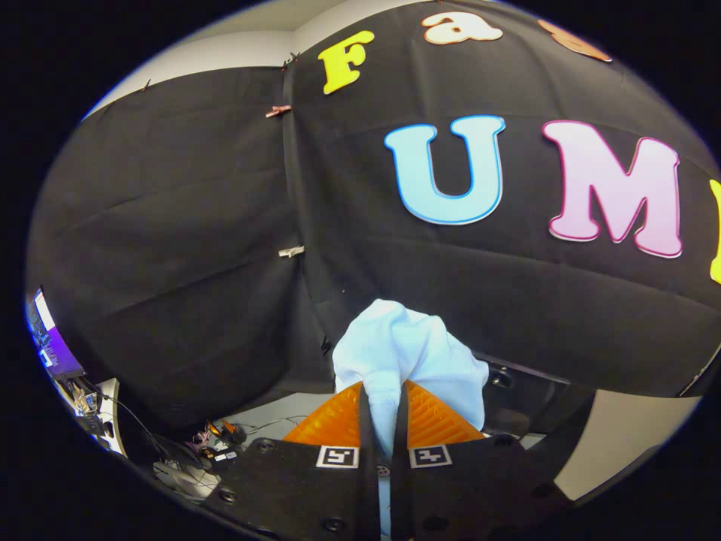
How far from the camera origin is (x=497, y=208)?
0.484 meters

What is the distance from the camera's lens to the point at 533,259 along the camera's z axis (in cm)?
45.9

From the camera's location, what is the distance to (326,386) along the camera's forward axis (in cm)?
119.1

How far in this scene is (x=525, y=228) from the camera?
0.451 meters

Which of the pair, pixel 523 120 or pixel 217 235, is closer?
pixel 523 120

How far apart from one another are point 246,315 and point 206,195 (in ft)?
1.849

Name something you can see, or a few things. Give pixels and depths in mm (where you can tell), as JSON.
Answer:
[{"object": "pale blue-white cloth", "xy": [403, 349]}, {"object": "lit screen", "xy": [49, 338]}, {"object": "black booth wall", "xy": [200, 247], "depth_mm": 758}]

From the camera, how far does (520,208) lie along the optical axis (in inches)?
17.43

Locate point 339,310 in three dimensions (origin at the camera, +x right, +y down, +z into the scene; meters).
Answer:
(-0.094, 0.203, 1.078)

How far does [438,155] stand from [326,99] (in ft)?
1.792

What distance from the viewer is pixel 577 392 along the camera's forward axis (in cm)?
41.5

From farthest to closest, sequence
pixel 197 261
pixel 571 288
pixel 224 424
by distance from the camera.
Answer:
1. pixel 224 424
2. pixel 197 261
3. pixel 571 288

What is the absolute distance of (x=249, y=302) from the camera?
92.7cm

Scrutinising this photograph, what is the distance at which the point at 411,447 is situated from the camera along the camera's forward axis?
0.212 feet

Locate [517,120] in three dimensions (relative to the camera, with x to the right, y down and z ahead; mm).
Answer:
(325, -385, 353)

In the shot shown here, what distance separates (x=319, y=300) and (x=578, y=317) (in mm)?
981

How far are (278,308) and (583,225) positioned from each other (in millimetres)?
1104

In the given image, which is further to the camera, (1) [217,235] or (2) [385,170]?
(1) [217,235]
